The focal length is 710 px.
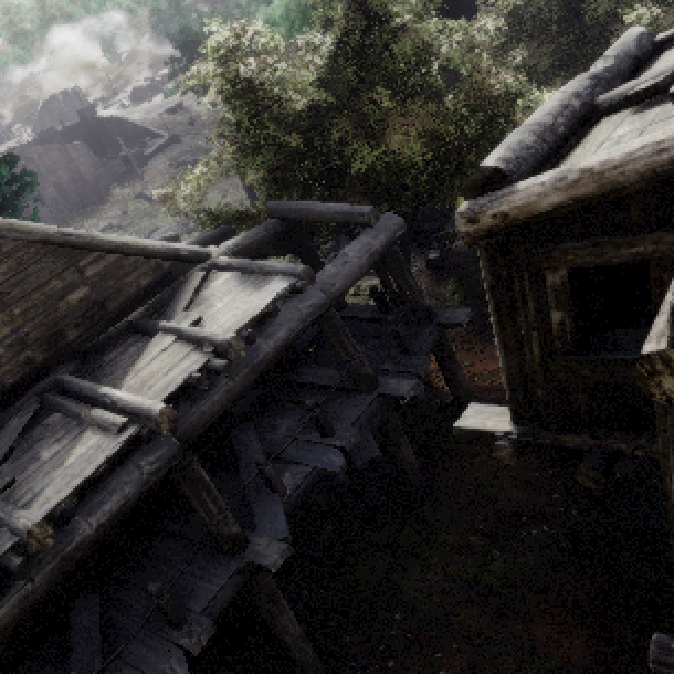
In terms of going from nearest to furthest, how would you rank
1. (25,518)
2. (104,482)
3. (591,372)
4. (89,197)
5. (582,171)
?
1. (582,171)
2. (591,372)
3. (25,518)
4. (104,482)
5. (89,197)

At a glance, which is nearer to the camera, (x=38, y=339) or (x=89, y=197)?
(x=38, y=339)

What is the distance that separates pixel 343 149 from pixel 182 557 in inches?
358

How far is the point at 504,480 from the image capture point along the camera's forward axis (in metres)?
14.4

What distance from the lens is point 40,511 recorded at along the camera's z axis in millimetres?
8527

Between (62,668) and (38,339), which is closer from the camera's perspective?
(62,668)

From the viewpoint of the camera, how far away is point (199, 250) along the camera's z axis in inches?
527

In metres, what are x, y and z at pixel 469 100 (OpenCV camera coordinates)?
(2.90, -5.30, 16.59)

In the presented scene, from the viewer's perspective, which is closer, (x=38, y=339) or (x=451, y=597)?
(x=38, y=339)

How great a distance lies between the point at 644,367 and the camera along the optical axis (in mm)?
4440

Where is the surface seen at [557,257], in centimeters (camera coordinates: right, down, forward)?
(203, -73, 693)

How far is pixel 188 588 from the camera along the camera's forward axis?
1026 cm

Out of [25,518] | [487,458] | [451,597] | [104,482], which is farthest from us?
[487,458]

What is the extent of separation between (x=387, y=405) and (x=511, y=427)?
526 centimetres

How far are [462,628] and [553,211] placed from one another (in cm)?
796

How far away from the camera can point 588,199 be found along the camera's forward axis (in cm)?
651

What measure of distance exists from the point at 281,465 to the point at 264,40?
971 centimetres

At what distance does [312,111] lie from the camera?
15856 millimetres

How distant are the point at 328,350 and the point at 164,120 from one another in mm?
62231

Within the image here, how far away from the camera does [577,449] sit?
783 cm

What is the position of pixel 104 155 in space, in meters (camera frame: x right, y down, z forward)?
(-21.58, -16.72, 63.95)

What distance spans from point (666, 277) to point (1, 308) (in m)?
8.87

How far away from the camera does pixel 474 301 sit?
841 inches
